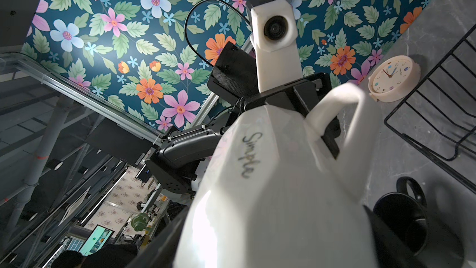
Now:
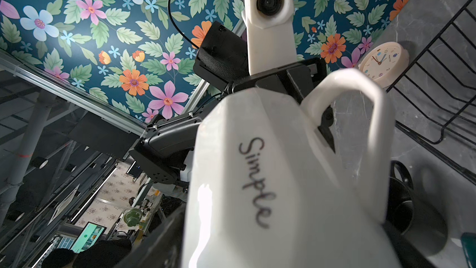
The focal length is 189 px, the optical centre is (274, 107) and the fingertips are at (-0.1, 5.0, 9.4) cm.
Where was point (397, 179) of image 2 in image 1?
[409, 196]
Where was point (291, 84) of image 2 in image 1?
[297, 100]
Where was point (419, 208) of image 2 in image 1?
[434, 227]
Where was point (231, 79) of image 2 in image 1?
[242, 95]
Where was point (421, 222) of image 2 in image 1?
[436, 242]
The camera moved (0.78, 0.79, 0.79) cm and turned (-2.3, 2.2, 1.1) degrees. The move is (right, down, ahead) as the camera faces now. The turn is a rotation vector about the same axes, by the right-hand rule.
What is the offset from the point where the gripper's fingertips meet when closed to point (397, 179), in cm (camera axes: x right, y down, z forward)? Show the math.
In image 1: (409, 196)
Lens distortion: small
Corrected for the turn = (409, 196) rotated by (2.3, -2.2, -1.1) degrees = (398, 182)
Shift in y = 182 - 179 = 3 px, too small to triangulate
Depth ~ 28.3 cm
Right of the camera ~ 18.4 cm
Down from the camera ~ 10.1 cm
Offset = (right, down, depth) - fingertips = (18.4, 10.1, 28.3) - (-0.1, 5.0, 9.4) = (18.5, 5.1, 18.9) cm
Between the fingers? no
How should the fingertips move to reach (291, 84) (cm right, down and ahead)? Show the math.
In image 1: (297, 100)
Lens distortion: small, but non-square pixels can throw off triangulation
Depth ~ 16.0 cm
Right of the camera ~ 1.4 cm
Down from the camera ~ -1.8 cm
Offset = (right, down, depth) - fingertips = (1.4, -1.8, 16.0) - (-0.1, 5.0, 9.4) = (1.5, -6.8, 6.6) cm
Between the fingers? no
